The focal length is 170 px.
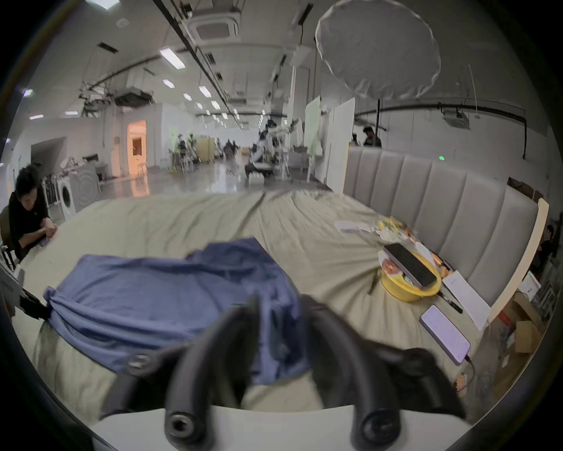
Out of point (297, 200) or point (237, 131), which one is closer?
point (297, 200)

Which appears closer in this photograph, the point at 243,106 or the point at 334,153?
the point at 334,153

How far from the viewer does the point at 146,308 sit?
0.226m

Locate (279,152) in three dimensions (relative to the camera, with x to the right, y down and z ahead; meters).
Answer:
(-0.046, -1.865, 3.970)

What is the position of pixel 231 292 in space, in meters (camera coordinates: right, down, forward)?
(-0.099, 0.130, 0.301)

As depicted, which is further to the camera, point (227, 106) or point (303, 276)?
point (227, 106)

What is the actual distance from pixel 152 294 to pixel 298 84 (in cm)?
669.0

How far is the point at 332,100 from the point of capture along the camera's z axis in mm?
5439

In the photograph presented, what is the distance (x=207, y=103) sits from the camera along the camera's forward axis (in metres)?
5.560

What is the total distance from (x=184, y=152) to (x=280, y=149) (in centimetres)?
366.9

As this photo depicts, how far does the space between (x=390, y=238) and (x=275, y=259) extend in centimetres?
37.1

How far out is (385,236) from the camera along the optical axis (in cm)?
49.6

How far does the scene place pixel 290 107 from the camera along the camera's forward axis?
16.405 feet

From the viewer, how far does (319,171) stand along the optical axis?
3856mm

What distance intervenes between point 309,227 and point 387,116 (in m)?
9.699

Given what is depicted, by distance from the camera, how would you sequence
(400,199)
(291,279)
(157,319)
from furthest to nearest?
1. (400,199)
2. (291,279)
3. (157,319)

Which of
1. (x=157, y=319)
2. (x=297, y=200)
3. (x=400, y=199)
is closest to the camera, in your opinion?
(x=157, y=319)

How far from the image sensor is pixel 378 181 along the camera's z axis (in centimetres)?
76.5

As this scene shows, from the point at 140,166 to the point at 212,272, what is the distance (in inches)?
289.60

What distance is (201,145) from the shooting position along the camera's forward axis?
19.501ft

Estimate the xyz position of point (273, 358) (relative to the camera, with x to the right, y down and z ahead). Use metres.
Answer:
(-0.011, 0.189, 0.189)

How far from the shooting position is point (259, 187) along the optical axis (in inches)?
125.25

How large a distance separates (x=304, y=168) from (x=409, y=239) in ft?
17.346
